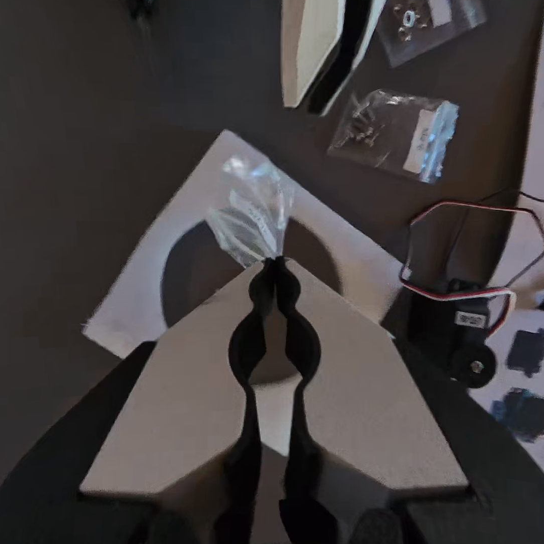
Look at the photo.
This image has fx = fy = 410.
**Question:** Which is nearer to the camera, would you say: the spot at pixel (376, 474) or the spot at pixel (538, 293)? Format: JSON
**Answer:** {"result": "spot at pixel (376, 474)"}

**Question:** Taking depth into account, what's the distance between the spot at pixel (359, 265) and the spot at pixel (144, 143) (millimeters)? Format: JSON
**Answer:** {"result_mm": 121}

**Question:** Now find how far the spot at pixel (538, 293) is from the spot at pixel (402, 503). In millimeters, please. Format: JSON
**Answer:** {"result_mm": 218}

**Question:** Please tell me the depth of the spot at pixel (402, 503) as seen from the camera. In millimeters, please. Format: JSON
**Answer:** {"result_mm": 60}

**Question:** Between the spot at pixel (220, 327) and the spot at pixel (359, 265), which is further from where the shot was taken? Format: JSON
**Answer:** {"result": "spot at pixel (359, 265)"}

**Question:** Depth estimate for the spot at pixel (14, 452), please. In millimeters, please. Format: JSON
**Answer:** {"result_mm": 196}

